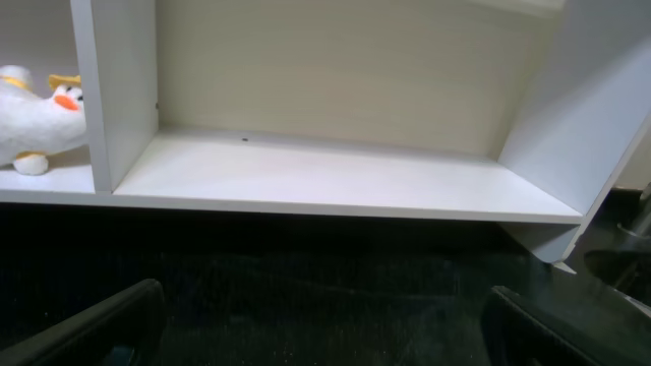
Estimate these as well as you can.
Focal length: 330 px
(1) Distance of the plush from the gripper fingertips? Reply in plain English.
Solution: The separation between the fingertips and the plush measures 322 mm.
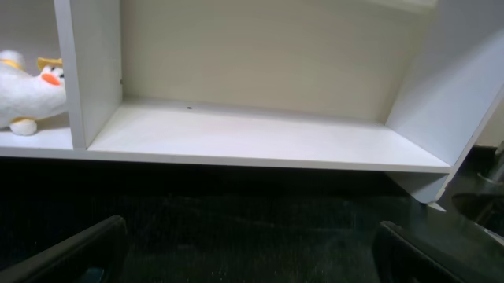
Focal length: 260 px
(2) Distance of the plush from the gripper fingertips? Reply in plain English.
Solution: The separation between the fingertips and the plush measures 321 mm.
